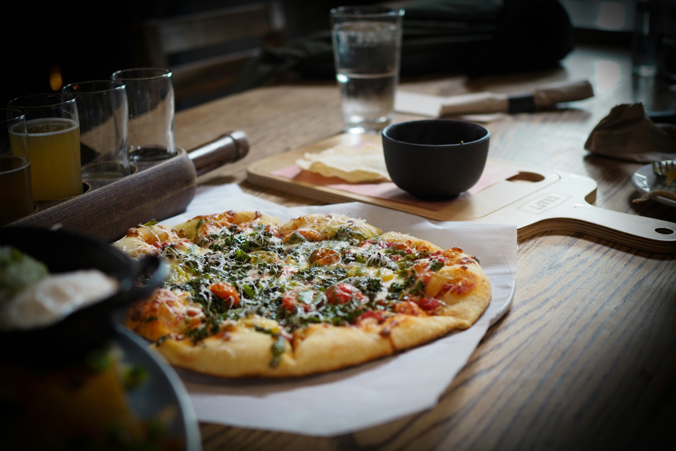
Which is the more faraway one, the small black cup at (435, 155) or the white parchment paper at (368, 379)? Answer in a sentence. Of the small black cup at (435, 155) and the white parchment paper at (368, 379), the more remote from the camera is the small black cup.
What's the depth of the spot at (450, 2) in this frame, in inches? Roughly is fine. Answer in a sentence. The spot at (450, 2) is at a depth of 50 inches.
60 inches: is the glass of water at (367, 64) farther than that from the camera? no
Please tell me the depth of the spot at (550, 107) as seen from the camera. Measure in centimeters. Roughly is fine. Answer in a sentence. The distance between the lens and the spot at (550, 107) is 108 centimeters.
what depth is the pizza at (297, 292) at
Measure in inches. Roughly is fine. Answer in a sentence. From the lens, the pizza at (297, 292) is about 25 inches away.
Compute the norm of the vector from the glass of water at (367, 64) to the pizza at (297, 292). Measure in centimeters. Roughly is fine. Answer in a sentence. Taking depth into account, the glass of water at (367, 64) and the pizza at (297, 292) are 41 centimeters apart.
